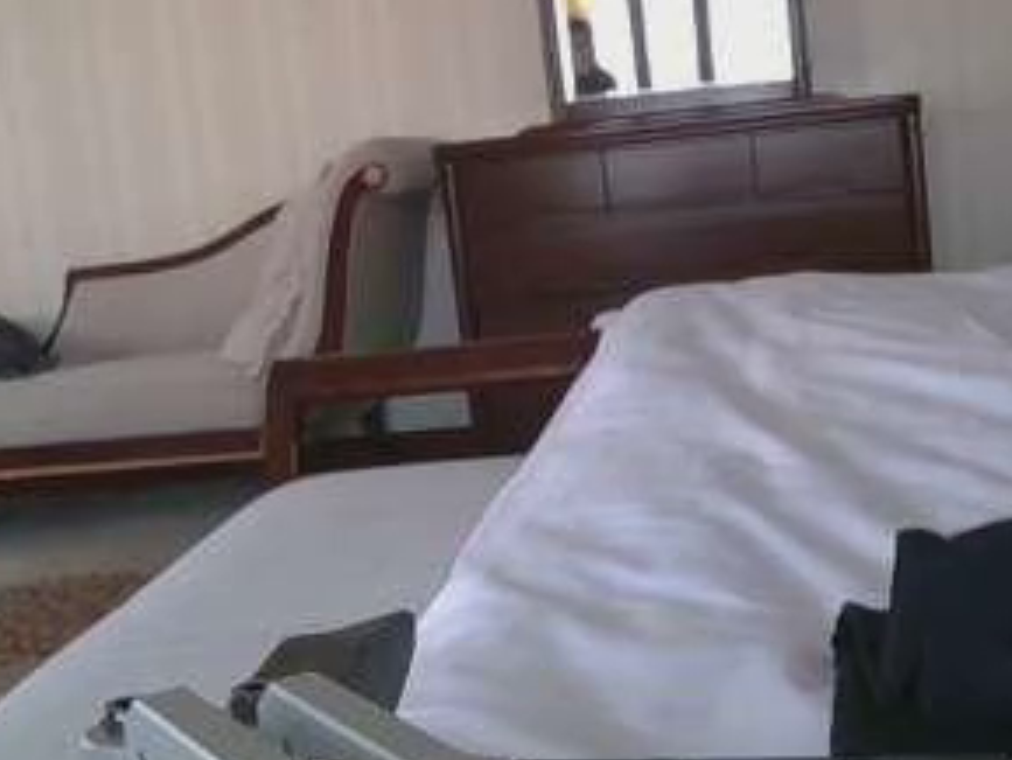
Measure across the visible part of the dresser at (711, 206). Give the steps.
Real span ≈ 114.2 cm
Edge pixels: (452, 242), (921, 178)
Apparent span = √((921 − 452)² + (242 − 178)²) = 473 px
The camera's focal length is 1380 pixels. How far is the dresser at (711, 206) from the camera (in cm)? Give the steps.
Depth = focal length × real span ÷ apparent span = 1380 × 114.2 ÷ 473 = 333.2 cm
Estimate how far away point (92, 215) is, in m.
3.912
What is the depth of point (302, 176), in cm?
386.4
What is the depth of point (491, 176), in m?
3.358
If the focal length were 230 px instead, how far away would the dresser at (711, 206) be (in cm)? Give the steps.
Depth = focal length × real span ÷ apparent span = 230 × 114.2 ÷ 473 = 55.5 cm
